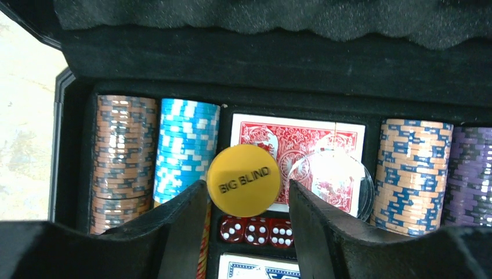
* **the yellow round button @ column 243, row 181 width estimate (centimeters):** 4
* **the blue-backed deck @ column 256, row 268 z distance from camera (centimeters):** 18
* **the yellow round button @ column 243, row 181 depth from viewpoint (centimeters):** 14
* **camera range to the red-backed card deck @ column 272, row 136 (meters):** 0.17
